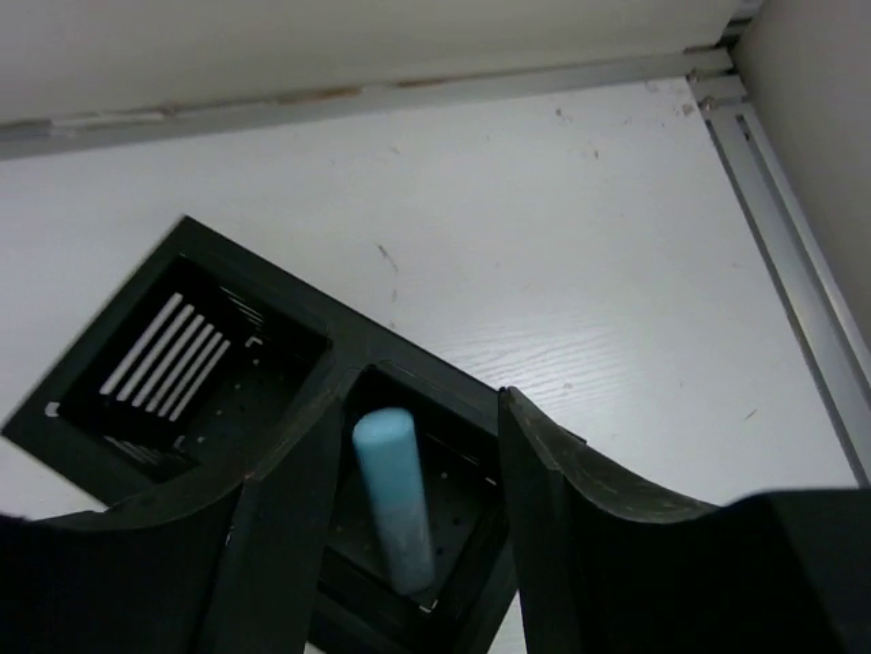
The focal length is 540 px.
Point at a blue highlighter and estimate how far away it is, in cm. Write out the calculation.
Position in the image: (393, 497)
Edge pixels: (371, 506), (424, 497)
Size in the image = √((424 − 371)² + (506 − 497)²) = 54 px
Actual size ≈ 2.2 cm
Depth = focal length × actual size ÷ size in the image = 540 × 2.2 ÷ 54 = 22.0 cm
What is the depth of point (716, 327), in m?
0.354
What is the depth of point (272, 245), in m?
0.361
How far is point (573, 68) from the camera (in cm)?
43.4
